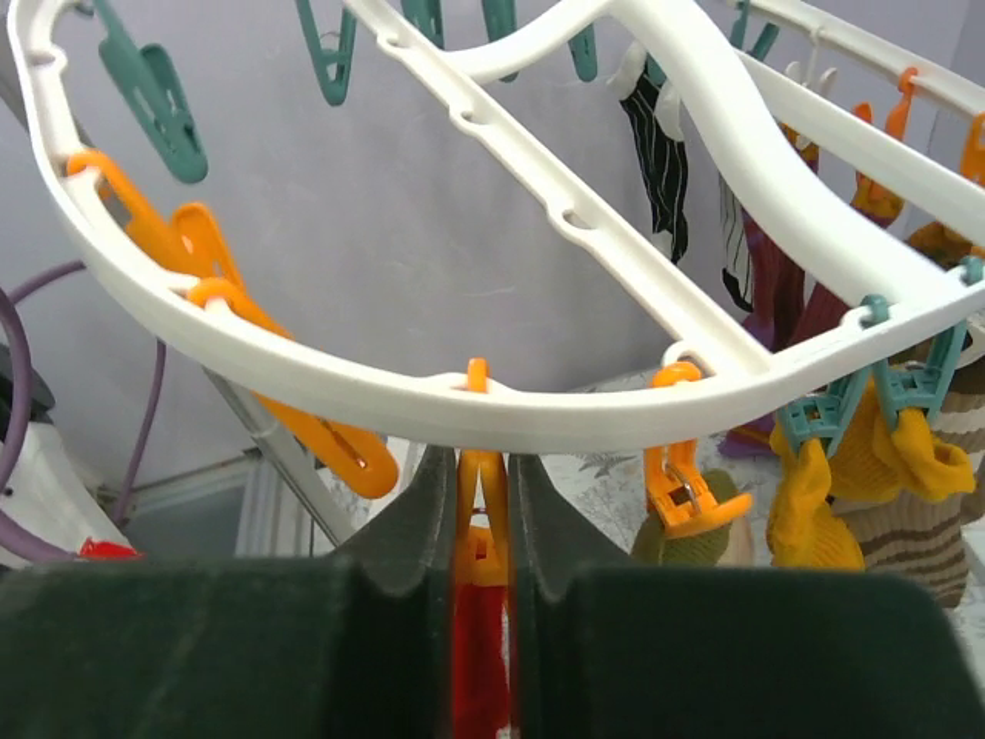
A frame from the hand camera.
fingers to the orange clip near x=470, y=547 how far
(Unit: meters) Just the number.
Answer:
0.036
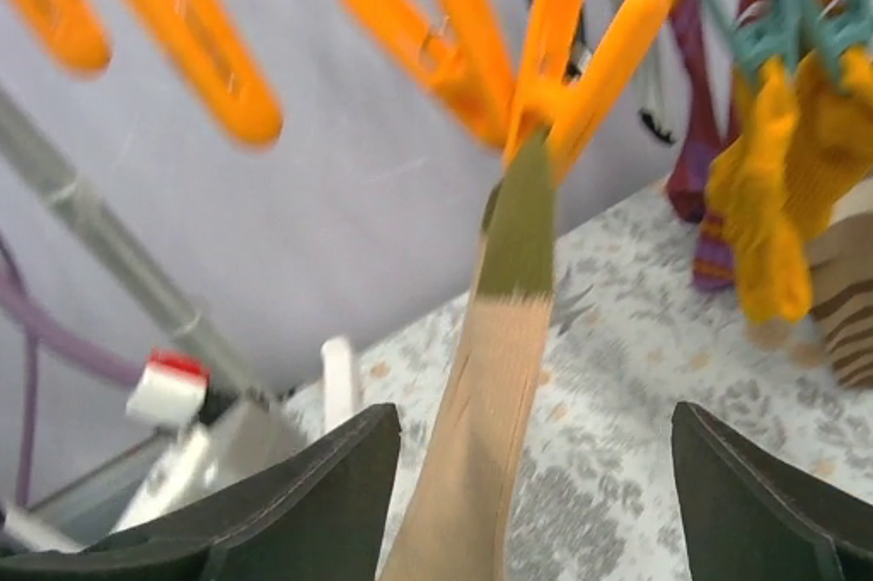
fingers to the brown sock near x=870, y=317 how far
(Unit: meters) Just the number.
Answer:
0.385
